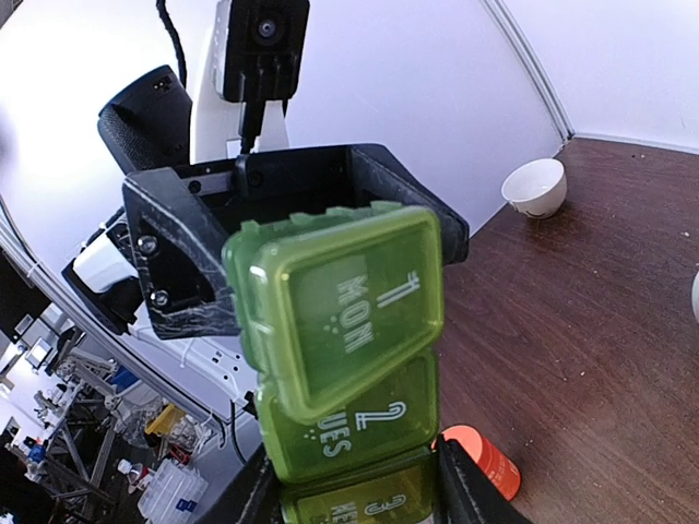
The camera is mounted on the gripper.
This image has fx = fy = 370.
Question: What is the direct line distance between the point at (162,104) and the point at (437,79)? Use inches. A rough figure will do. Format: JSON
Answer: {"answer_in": 22}

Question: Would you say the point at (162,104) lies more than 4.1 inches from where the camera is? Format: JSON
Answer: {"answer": true}

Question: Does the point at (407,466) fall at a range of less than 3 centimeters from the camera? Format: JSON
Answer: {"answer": false}

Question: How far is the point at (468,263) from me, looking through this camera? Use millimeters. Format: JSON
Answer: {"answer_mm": 629}

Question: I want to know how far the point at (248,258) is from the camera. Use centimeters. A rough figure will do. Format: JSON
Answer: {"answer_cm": 6}

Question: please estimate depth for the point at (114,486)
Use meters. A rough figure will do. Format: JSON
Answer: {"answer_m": 2.47}

